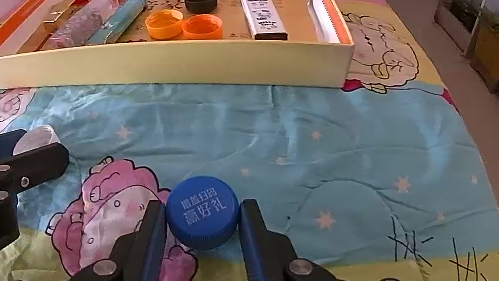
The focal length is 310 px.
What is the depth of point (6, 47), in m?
0.251
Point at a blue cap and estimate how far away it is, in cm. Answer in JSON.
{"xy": [203, 210], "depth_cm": 11.8}
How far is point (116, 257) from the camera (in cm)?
8.5
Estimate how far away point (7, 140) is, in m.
0.159
